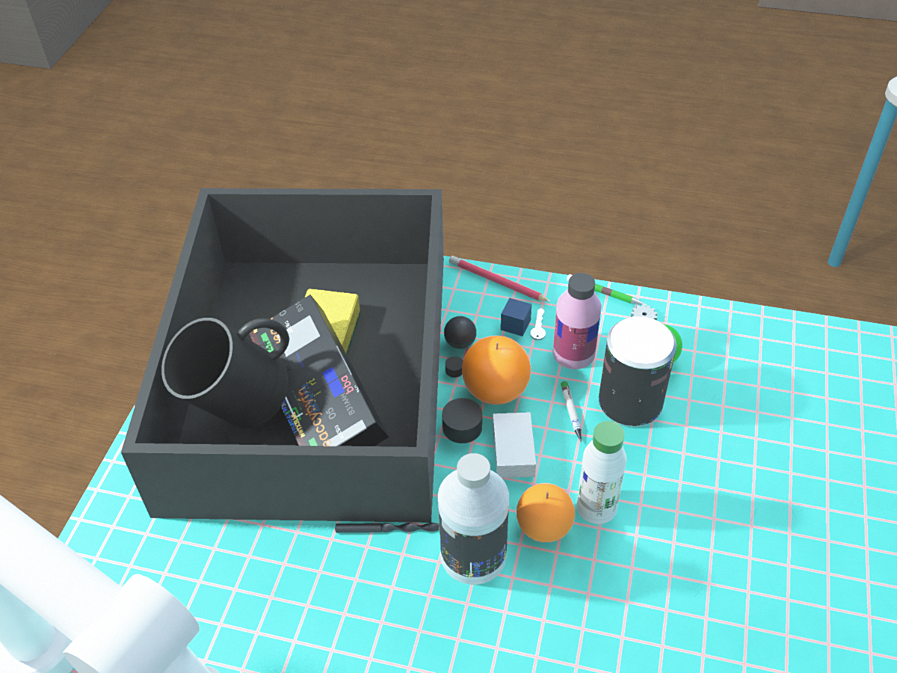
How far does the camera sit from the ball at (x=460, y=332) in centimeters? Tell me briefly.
The ball at (x=460, y=332) sits 118.8 centimeters from the camera.
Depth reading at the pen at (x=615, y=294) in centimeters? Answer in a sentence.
The z-distance from the camera to the pen at (x=615, y=294) is 126.3 centimeters.
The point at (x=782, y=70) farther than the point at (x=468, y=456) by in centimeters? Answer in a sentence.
The camera's distance to the point at (x=782, y=70) is greater than its distance to the point at (x=468, y=456) by 182.4 centimeters.
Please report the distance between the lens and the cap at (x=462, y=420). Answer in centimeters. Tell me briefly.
The cap at (x=462, y=420) is at a depth of 111.3 centimeters.
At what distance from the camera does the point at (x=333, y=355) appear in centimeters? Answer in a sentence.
The z-distance from the camera to the point at (x=333, y=355) is 109.8 centimeters.
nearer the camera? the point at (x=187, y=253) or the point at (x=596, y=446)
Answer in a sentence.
Looking at the point at (x=187, y=253) and the point at (x=596, y=446), the camera sits closer to the point at (x=596, y=446).
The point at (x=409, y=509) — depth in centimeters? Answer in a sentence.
The point at (x=409, y=509) lies at roughly 103.7 centimeters from the camera.
